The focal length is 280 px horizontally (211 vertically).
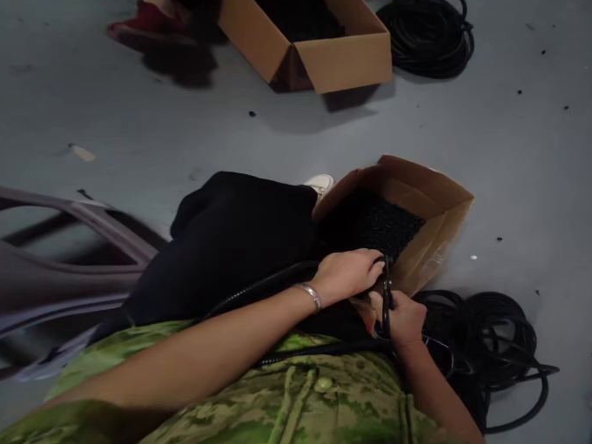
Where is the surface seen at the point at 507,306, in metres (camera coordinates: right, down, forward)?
(0.768, 0.425, 0.831)

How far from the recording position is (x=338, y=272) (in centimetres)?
37.0

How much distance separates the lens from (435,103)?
3.381 feet

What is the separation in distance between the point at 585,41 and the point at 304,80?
184.5cm

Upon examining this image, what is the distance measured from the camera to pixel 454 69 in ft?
3.448

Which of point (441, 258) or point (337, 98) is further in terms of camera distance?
point (337, 98)

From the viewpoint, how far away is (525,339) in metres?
0.782

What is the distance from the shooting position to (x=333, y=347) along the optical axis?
1.089 ft

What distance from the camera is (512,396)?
2.333 ft

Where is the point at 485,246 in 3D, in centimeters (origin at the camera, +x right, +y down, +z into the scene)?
(70.9, 12.4, 89.3)

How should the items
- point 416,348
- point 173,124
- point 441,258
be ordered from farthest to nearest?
point 173,124, point 441,258, point 416,348

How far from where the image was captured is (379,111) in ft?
3.322

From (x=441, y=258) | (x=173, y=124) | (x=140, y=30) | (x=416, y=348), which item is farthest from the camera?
(x=173, y=124)

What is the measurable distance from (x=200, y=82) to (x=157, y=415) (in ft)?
3.430

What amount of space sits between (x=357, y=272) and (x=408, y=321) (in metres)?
0.137

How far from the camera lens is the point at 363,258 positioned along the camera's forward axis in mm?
386

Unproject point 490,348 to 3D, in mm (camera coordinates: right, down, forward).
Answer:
(667, 599, 803)

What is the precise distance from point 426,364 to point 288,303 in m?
0.232

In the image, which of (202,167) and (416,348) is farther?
(202,167)

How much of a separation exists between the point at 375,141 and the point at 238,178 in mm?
745

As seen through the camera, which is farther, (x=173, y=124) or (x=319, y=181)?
(x=173, y=124)

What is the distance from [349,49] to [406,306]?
0.930 metres

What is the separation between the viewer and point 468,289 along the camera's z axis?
86.4 cm
